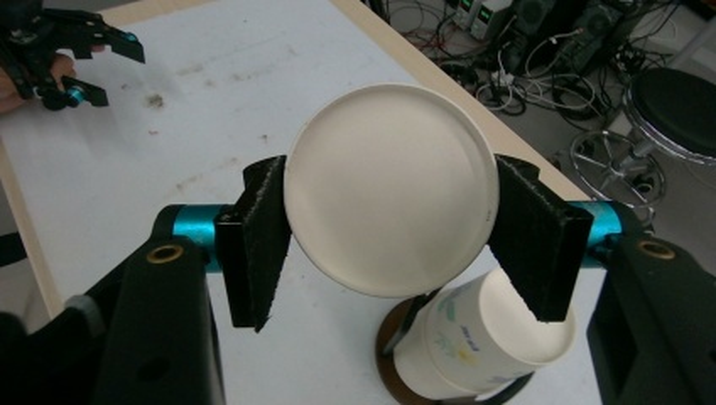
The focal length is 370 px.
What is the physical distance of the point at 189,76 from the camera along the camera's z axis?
511 millimetres

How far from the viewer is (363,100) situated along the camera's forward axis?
101 millimetres

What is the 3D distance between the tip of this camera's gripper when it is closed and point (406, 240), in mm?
12

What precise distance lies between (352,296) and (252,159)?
0.678 ft

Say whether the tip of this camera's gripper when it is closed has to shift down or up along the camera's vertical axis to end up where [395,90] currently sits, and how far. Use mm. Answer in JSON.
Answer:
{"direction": "up", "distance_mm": 37}

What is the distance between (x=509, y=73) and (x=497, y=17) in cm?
26.4

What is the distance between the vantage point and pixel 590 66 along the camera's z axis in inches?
62.63

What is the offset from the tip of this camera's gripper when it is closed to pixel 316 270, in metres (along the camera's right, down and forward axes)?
(-0.052, 0.065, 0.271)

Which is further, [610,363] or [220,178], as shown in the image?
[220,178]

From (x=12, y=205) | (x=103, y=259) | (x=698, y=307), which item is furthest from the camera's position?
(x=12, y=205)

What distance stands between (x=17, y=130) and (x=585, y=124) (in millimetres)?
1745

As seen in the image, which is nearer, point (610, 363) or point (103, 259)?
point (610, 363)

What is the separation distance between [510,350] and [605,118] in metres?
1.715

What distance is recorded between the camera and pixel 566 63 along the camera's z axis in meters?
1.589

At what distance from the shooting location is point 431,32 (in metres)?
1.764

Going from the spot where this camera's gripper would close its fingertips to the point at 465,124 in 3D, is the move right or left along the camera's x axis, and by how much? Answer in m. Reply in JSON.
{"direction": "right", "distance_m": 0.020}

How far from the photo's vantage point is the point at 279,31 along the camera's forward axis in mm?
584

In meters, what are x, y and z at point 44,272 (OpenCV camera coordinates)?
(-0.306, 0.069, 0.355)

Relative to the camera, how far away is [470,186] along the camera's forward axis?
0.329ft

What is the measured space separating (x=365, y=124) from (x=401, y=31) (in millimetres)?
1835

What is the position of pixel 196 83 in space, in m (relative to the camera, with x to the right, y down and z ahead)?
(-0.223, -0.164, 0.506)

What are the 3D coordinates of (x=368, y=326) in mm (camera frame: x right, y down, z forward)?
(11, 122, 358)

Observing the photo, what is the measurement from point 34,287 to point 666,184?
182.2 cm

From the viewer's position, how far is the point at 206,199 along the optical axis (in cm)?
41.3

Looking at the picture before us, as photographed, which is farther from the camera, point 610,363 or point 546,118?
point 546,118

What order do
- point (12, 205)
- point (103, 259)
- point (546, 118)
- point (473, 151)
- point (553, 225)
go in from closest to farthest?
1. point (553, 225)
2. point (473, 151)
3. point (103, 259)
4. point (12, 205)
5. point (546, 118)

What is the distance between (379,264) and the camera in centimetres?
10.2
